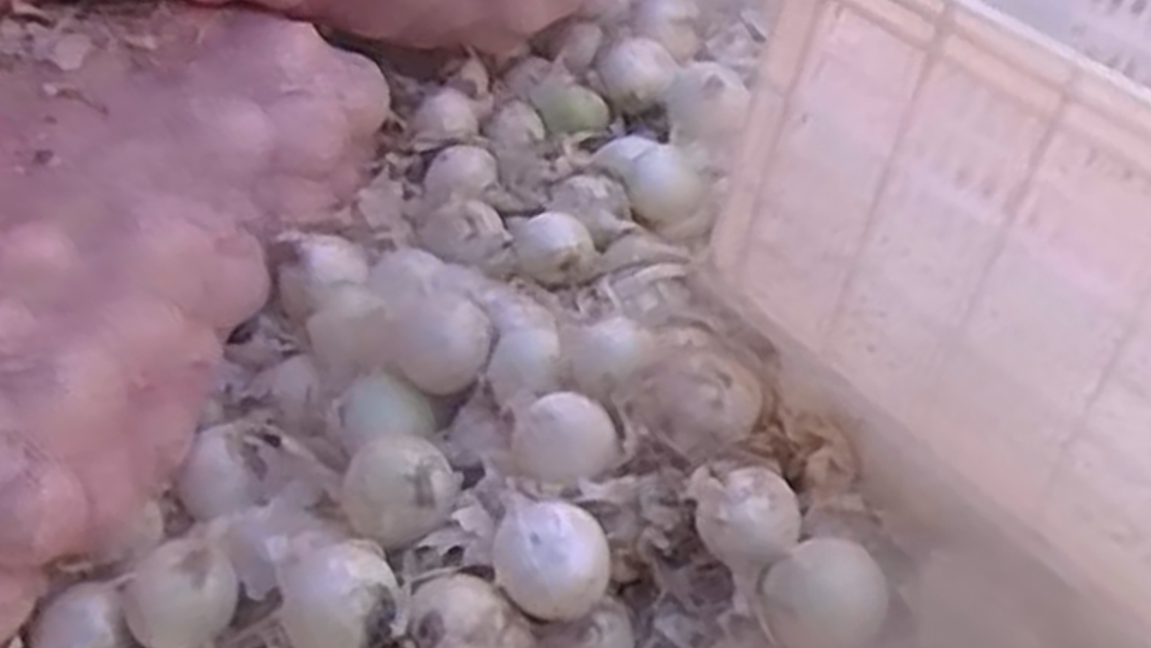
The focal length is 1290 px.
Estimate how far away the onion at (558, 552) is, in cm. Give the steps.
Edge pixels: (551, 500), (550, 621)
Actual size ~ 8.3 cm
Apparent size = sqrt((551 - 550)**2 + (621 - 500)**2) = 121 px
Distance = focal length * actual size / apparent size = 1290 * 8.3 / 121 = 88.5 cm
